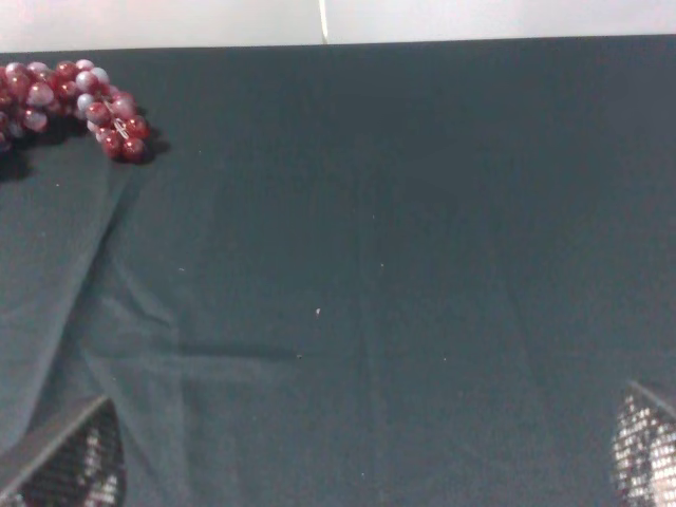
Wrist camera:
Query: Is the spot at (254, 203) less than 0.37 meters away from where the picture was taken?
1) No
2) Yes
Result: 1) No
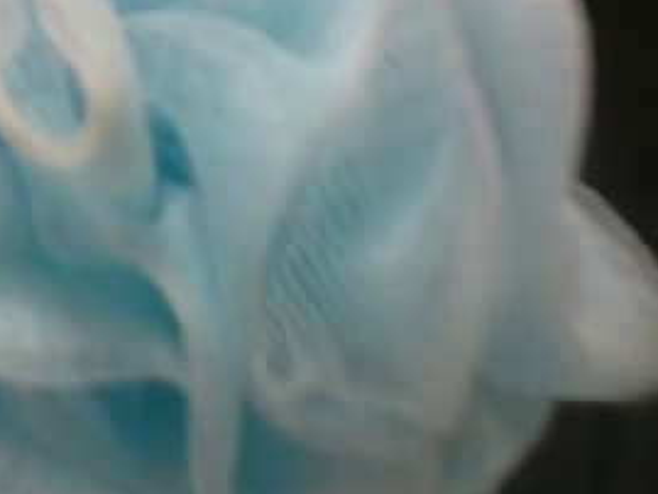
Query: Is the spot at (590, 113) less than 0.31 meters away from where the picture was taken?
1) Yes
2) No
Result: 2) No
